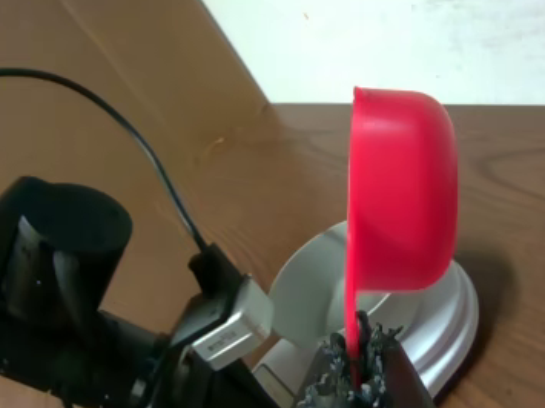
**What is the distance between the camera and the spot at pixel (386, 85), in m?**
approximately 0.740 m

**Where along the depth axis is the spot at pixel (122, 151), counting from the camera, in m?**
approximately 1.064 m

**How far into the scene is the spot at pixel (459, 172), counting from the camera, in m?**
approximately 0.514 m

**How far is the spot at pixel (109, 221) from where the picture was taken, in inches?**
approximately 11.9 in

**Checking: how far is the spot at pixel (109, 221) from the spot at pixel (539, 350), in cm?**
approximately 28.2 cm

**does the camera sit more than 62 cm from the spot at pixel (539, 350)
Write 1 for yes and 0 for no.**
0

